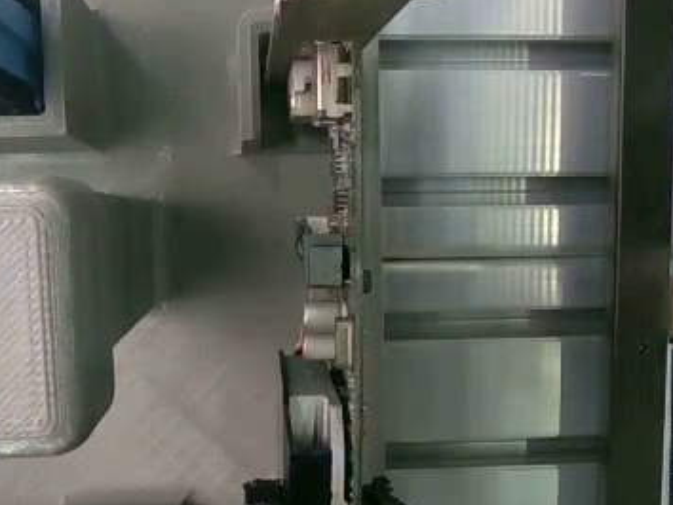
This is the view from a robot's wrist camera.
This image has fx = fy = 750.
Query: Camera distance of the spot at pixel (54,428)? Round it. Spell it out.
Result: Seven centimetres
Query: How far away from the viewer does the spot at pixel (392,2) sit? Round it. Spell it out.
Result: Ten centimetres
Query: Does the spot at pixel (660,371) or the spot at pixel (310,245) sit farther from the camera?
Result: The spot at pixel (660,371)
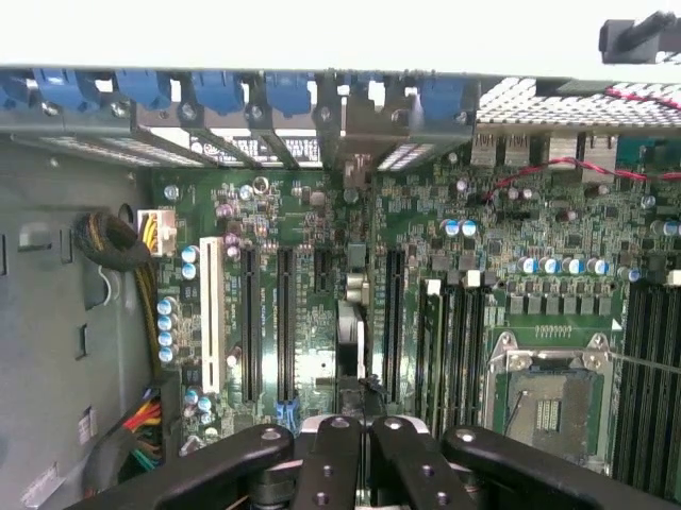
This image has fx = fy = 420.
Query: Camera distance of the spot at pixel (624,210)? Round it. Spell it out.
Result: Twenty-four centimetres
Query: How far away from the viewer does the CPU socket located at (548,398) sit? Round it. Spell it out.
Result: Twenty-five centimetres
Query: Does the spot at pixel (198,196) or the spot at pixel (47,354) sit farther from the camera?
Result: The spot at pixel (198,196)
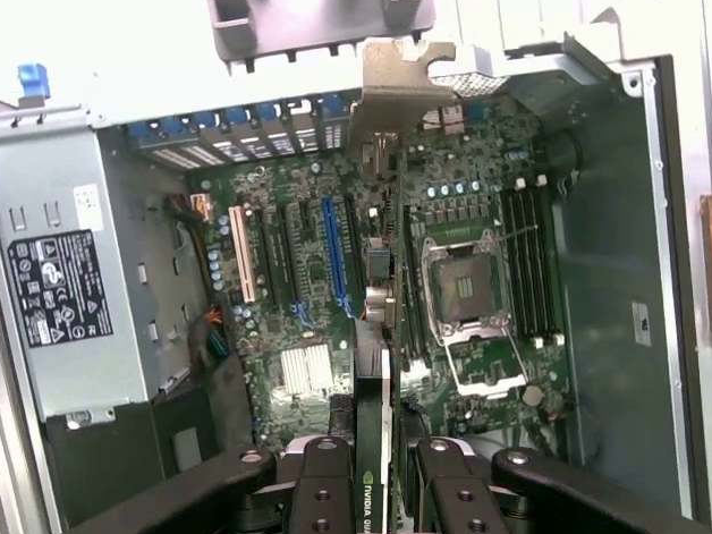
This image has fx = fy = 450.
Query: Camera distance of the gpu located at (371,431)? Round it. Spell it out.
Result: Thirteen centimetres
Query: How far away from the viewer does the spot at pixel (137,415) sit? Round it. Spell it out.
Result: Twenty-seven centimetres
Query: Does the spot at pixel (653,120) or the spot at pixel (473,480) sit farther from the camera?
Result: The spot at pixel (653,120)
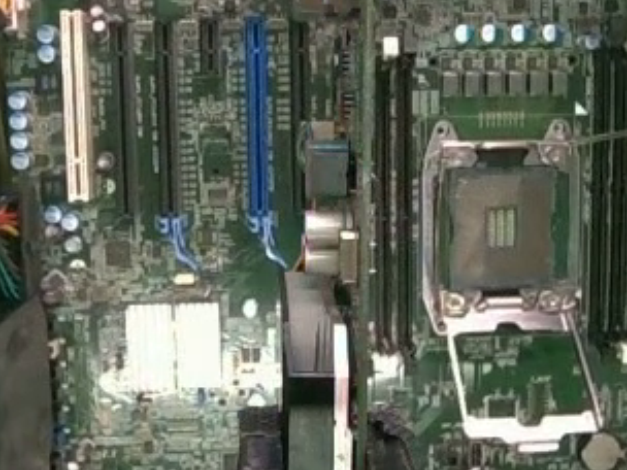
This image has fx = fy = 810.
Query: Camera distance of the spot at pixel (524,21)? Round it. Spell it out.
Result: Thirty-eight centimetres
Query: How far away from the viewer does the spot at pixel (201,462) sit? Round it. Spell it out.
Result: Forty centimetres
Query: Does the spot at pixel (328,411) or the spot at pixel (246,11) sit farther from the camera?
Result: The spot at pixel (246,11)
